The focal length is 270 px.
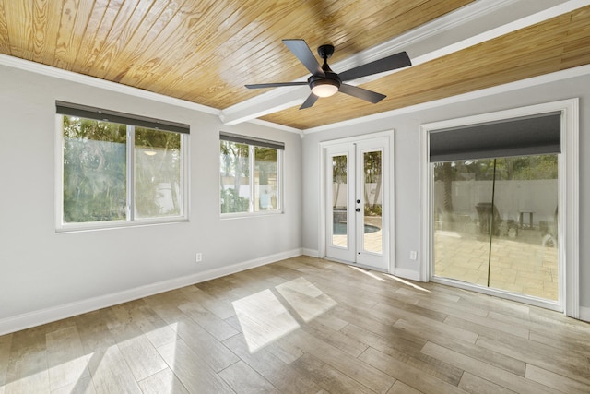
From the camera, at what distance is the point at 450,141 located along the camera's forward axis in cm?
359

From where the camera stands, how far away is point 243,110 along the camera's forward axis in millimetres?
3713

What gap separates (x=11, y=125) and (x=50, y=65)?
26.3 inches

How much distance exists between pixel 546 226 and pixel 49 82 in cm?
554

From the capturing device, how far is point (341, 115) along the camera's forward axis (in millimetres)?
4277

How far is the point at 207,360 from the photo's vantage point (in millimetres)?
2055

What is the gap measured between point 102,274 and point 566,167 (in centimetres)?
510

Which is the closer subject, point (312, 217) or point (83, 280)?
point (83, 280)

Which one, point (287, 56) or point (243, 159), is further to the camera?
point (243, 159)

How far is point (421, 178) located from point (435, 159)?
1.05 ft

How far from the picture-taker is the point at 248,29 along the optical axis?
6.70 feet

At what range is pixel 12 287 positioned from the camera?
2459mm

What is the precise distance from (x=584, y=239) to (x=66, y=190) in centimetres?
538

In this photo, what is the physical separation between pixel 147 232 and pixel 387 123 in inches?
146

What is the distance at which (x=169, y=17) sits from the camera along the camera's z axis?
1911mm

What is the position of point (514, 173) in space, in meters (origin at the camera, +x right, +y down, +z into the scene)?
(2.68, -0.28, 3.24)

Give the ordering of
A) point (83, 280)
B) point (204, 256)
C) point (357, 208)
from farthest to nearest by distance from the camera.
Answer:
1. point (357, 208)
2. point (204, 256)
3. point (83, 280)

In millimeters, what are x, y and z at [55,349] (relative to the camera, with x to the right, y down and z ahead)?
(-1970, 1253, 2189)

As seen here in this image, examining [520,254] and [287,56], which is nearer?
[287,56]

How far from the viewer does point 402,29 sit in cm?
205

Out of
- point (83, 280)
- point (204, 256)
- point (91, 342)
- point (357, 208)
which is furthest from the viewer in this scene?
point (357, 208)

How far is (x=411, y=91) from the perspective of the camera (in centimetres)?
324

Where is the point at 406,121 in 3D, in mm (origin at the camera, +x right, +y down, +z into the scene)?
(1639, -1115, 3922)
